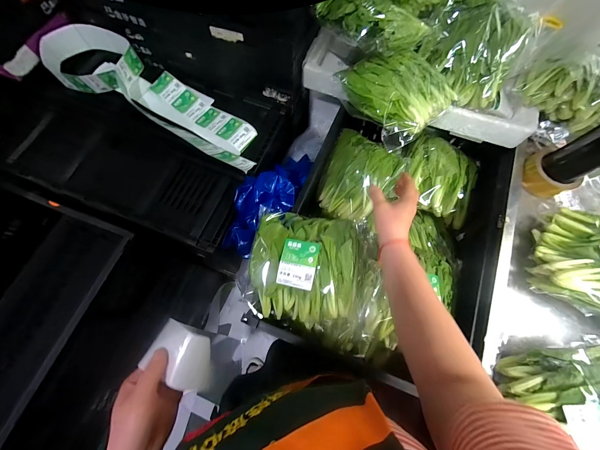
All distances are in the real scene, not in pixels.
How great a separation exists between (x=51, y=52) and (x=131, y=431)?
815 millimetres

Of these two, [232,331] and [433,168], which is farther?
[232,331]

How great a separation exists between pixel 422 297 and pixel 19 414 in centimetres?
68.9

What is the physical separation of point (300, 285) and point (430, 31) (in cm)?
57.3

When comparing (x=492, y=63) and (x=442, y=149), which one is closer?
(x=492, y=63)

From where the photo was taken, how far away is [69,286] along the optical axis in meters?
0.71

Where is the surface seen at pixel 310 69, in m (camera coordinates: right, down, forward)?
(0.024, -0.350, 0.569)

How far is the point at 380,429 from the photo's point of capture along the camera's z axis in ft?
0.64

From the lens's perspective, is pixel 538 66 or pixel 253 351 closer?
pixel 538 66

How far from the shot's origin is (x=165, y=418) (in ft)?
0.99

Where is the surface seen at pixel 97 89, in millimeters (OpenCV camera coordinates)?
(-498, -333, 623)

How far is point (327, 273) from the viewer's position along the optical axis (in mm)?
419

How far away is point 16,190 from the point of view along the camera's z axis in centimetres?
56.6

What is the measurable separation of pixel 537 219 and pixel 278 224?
526 mm

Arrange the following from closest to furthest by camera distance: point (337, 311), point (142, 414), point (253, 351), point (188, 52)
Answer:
point (142, 414), point (337, 311), point (188, 52), point (253, 351)

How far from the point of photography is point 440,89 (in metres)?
0.50

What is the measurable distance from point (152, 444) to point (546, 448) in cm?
37.2

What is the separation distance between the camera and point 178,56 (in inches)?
24.27

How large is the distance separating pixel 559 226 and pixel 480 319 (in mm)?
231

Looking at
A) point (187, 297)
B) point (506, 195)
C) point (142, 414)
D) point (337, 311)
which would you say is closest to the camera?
point (142, 414)

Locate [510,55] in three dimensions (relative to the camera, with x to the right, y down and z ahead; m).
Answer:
(0.408, -0.329, 0.491)

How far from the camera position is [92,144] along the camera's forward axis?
0.59 meters

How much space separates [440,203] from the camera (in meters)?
0.59
